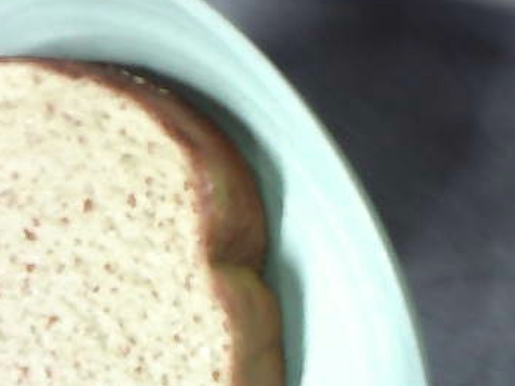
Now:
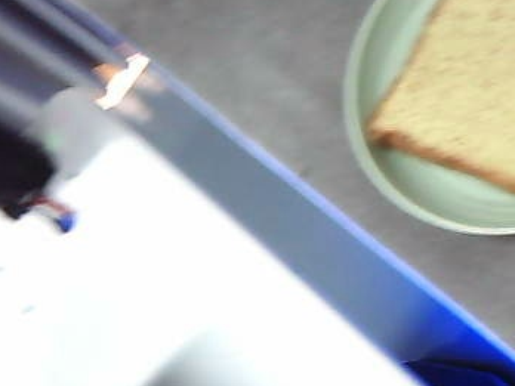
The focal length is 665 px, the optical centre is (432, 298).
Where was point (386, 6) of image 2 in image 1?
hidden
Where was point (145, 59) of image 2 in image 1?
out of view
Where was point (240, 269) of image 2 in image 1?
out of view
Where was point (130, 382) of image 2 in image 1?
out of view
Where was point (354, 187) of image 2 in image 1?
out of view
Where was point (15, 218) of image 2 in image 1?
out of view
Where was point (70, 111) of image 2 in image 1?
out of view
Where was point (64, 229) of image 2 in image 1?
out of view
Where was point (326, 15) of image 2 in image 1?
out of view
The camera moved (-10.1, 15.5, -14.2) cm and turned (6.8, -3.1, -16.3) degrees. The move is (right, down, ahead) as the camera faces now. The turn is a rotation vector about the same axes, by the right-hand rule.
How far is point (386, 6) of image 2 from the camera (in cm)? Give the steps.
In image 1: hidden, so can't triangulate
Depth by eye ≈ 41.2 cm
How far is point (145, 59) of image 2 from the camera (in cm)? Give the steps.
In image 1: out of view, so can't triangulate
Depth by eye ≈ 49.7 cm
